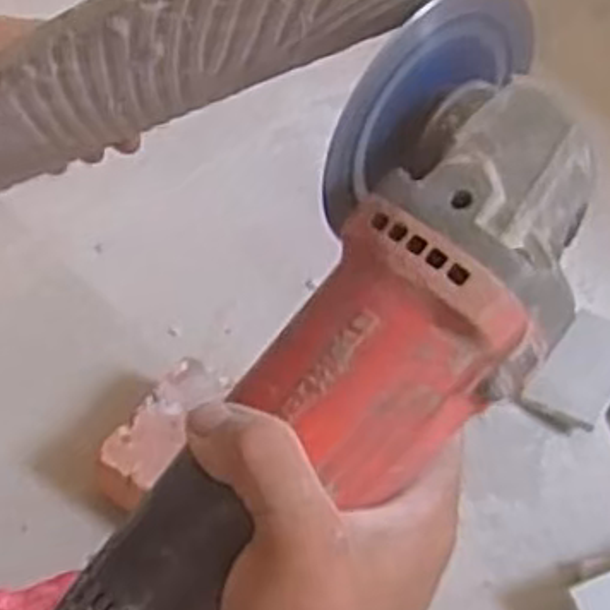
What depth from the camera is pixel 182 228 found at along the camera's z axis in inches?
30.81

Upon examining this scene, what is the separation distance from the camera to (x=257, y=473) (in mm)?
305

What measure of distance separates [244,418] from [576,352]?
47.7 cm

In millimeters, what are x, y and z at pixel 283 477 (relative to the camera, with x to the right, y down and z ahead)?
(-7, 50, 303)

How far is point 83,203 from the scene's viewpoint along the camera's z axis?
76.7cm

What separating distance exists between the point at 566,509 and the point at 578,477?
2.6 cm

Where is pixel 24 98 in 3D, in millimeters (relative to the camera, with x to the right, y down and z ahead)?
(-100, -74, 366)

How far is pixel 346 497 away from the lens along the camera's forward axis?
32.8cm

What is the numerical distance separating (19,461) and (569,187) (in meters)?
0.431

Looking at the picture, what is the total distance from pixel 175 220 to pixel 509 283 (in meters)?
0.493

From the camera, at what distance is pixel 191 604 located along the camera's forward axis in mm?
319

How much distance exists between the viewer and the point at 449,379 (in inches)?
12.83

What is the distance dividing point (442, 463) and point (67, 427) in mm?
377

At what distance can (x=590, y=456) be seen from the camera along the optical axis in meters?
0.716

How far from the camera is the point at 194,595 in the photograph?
320 millimetres

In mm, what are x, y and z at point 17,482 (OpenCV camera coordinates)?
(-183, 114, 648)

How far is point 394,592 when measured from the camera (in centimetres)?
31.9
